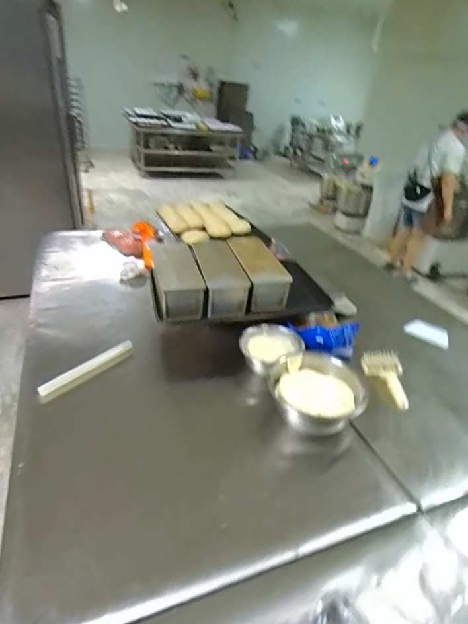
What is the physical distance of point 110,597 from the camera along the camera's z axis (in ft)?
2.099

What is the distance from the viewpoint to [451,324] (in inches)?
63.11

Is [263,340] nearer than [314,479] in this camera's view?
No

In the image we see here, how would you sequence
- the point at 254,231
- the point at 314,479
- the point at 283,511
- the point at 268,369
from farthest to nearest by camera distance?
the point at 254,231, the point at 268,369, the point at 314,479, the point at 283,511

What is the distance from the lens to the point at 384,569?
726 mm

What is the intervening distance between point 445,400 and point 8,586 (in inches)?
44.97

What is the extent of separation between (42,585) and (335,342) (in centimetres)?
95.3

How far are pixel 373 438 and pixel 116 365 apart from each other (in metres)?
0.766

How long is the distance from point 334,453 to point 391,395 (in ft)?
0.907

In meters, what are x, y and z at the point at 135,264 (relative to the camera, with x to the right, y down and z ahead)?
(-0.440, -0.212, 1.702)

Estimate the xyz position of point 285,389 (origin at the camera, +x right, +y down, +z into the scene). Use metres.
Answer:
(0.144, 0.216, 1.064)

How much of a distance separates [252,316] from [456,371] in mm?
709

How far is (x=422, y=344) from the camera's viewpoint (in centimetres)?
140.4

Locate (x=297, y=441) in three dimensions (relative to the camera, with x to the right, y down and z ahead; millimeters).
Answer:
(168, 341, 997)

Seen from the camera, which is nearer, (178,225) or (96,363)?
(96,363)

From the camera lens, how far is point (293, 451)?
97.5 centimetres

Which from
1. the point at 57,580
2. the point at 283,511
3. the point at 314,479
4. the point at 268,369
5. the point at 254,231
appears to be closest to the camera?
the point at 57,580

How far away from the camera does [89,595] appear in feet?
2.088

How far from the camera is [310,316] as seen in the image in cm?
134.5

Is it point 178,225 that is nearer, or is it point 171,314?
point 171,314

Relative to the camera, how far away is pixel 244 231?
182.4 centimetres

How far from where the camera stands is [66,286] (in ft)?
5.047

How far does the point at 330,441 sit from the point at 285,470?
0.162 meters
